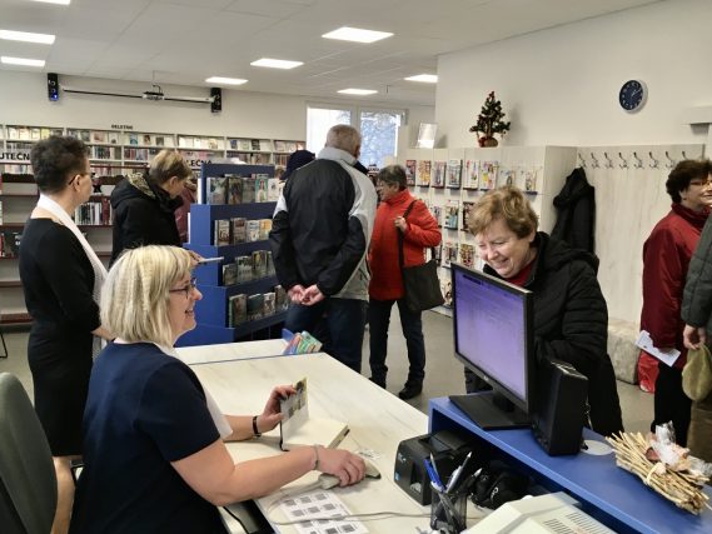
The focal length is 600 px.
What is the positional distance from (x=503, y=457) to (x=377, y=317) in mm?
2730

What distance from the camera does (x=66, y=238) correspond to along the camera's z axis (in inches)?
88.3

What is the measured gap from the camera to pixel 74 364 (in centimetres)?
231

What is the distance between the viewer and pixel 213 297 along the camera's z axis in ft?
12.5

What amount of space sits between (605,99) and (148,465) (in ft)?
17.6

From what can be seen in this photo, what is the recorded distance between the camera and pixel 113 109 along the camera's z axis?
10.9 meters

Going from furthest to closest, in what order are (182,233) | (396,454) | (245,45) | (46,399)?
(245,45), (182,233), (46,399), (396,454)

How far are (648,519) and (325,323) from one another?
247 cm

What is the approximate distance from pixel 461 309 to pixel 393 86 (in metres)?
9.61

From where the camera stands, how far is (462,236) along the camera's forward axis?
6.80 m

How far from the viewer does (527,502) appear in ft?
3.78

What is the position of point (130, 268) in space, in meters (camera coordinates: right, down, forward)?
(-0.54, 0.00, 1.45)

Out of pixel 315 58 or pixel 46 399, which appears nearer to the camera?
pixel 46 399

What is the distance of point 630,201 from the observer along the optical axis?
5.24m

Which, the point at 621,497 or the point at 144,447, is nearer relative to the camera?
the point at 621,497

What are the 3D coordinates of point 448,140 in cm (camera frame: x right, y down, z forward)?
(115, -157, 751)

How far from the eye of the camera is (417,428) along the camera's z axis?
195cm

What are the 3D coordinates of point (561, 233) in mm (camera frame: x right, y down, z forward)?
(1911, -314, 5647)

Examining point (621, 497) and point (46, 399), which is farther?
point (46, 399)

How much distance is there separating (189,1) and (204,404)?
16.8 ft

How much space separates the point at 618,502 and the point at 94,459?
112 cm

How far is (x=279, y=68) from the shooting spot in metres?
9.16

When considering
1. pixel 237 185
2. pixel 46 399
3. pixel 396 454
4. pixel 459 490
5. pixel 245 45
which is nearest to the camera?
pixel 459 490
